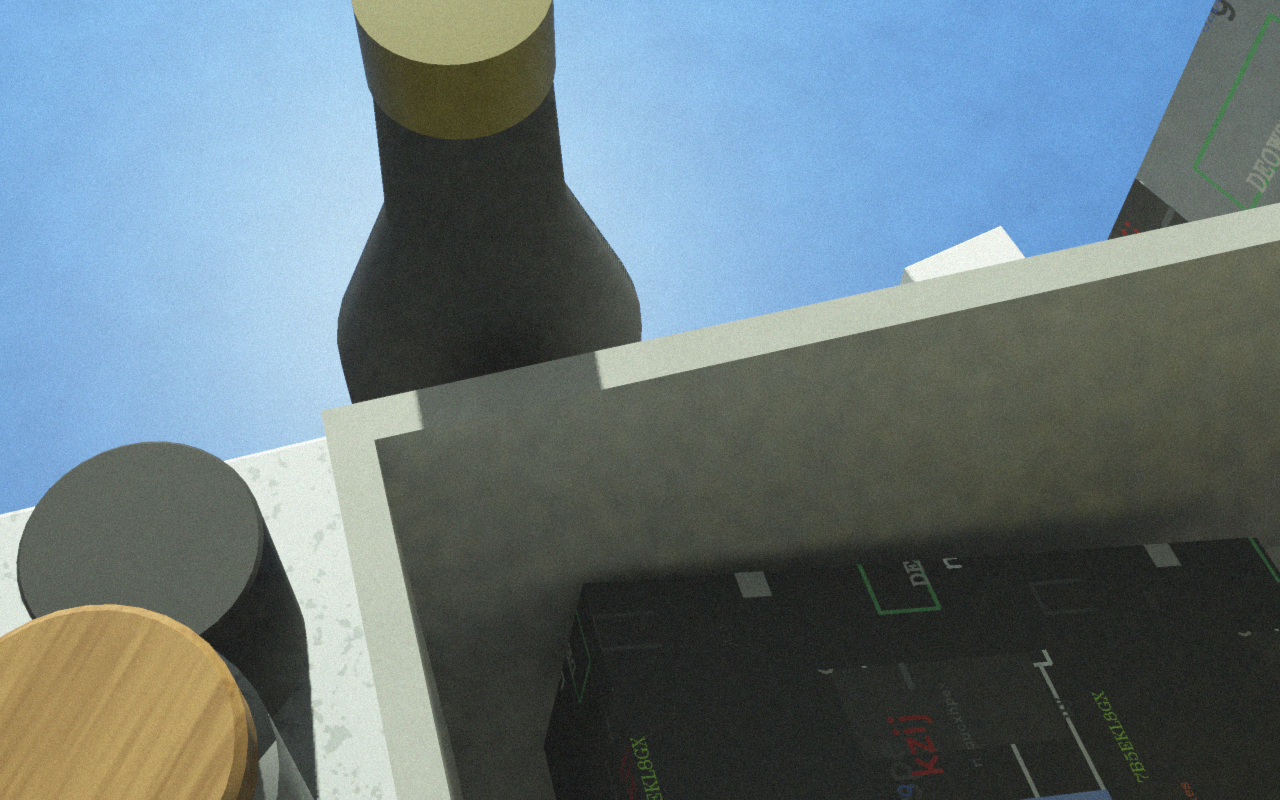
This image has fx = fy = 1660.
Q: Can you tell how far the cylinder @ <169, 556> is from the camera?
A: approx. 380 mm
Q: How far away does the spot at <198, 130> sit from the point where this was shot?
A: approx. 1556 mm
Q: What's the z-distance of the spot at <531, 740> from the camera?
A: approx. 425 mm
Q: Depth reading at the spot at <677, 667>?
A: approx. 334 mm
